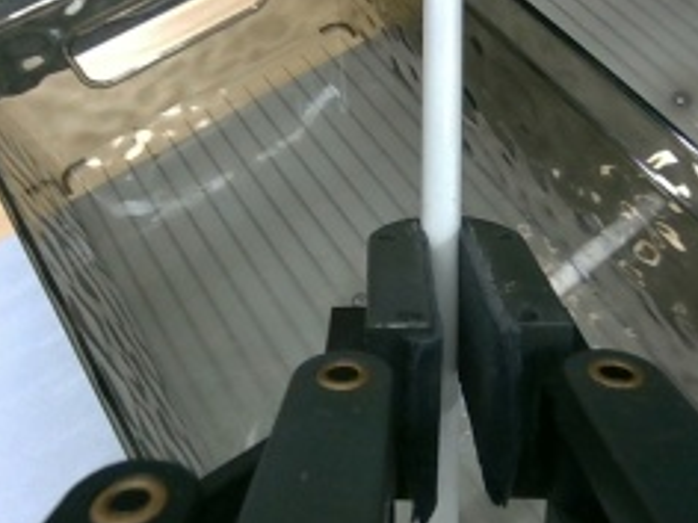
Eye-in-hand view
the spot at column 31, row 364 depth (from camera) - 25 centimeters
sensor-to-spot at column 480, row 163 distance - 26 centimeters
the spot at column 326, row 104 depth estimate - 28 centimeters
